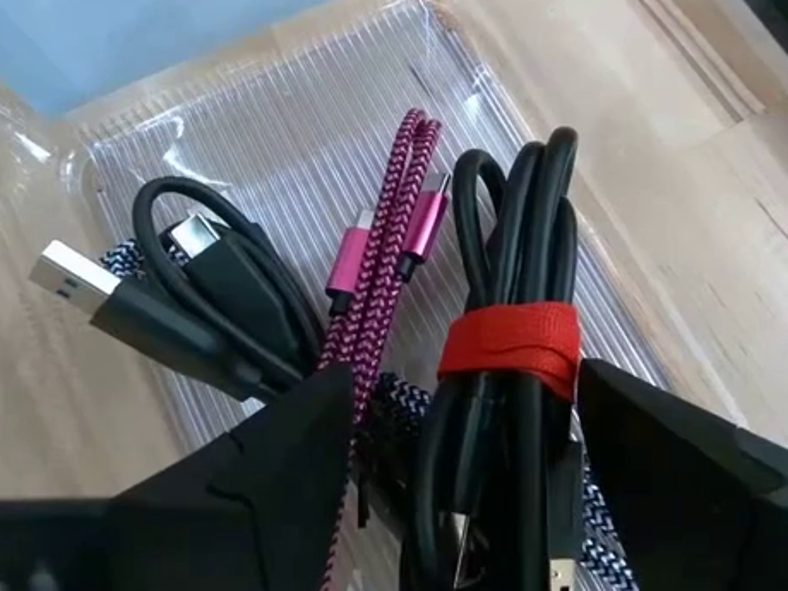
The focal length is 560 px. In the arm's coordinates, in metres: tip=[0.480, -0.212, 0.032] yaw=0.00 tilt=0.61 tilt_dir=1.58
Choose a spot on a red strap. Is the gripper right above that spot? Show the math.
Red strap: at (519, 338)
Going straight down, the gripper lands at: (472, 377)
Gap right in the picture ~ 0.009 m
Gap up in the picture ~ 0.007 m
Picture right, in the arm's axes = (cos(yaw), sin(yaw)) = (cos(0.00), sin(0.00)) = (1.000, 0.000)
Picture up, in the arm's axes = (-sin(yaw), cos(yaw)) = (0.000, 1.000)
Move = gap right * picture right + gap up * picture up = 0.009 * (1.000, 0.000) + 0.007 * (0.000, 1.000) = (0.009, 0.007) m
Target = tip + move = (0.480, -0.212) + (0.009, 0.007) = (0.489, -0.205) m
Distance to move = sqrt(0.009**2 + 0.007**2) = 0.011 m
Lined up (within 0.02 m)? 0.011 < 0.02, so yes
